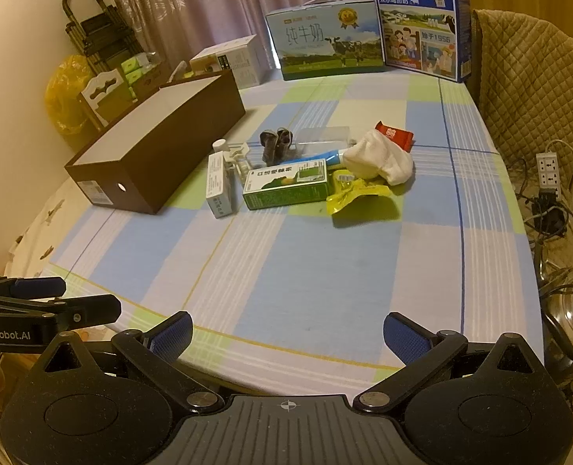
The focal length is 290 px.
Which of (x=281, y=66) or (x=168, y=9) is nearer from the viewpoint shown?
(x=281, y=66)

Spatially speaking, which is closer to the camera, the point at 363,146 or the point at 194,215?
the point at 363,146

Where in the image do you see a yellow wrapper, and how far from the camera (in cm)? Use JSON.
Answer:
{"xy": [351, 190], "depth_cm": 35.4}

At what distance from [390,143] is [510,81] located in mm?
564

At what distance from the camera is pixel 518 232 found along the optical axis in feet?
0.913

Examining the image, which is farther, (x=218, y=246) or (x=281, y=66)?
(x=281, y=66)

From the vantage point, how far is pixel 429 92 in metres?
0.541

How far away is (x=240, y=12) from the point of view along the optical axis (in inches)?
54.63

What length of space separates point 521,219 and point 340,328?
274mm

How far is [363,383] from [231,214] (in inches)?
11.22

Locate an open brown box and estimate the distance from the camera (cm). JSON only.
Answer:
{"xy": [163, 149], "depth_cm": 45.2}

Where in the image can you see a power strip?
(548, 173)

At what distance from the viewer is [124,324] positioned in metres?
0.322

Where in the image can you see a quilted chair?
(533, 79)

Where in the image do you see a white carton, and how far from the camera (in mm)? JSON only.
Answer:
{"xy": [219, 187], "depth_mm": 400}

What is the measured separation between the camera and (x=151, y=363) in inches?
2.68

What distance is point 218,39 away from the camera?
5.095 ft

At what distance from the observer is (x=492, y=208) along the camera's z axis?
31.1 cm

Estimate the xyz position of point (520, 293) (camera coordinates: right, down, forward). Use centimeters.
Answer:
(24.4, 6.1, 23.1)

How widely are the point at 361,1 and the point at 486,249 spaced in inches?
24.47

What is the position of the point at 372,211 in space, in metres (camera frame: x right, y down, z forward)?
(0.106, -0.026, 0.355)

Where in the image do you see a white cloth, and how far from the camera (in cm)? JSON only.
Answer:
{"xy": [381, 159], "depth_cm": 35.2}

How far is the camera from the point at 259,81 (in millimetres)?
757
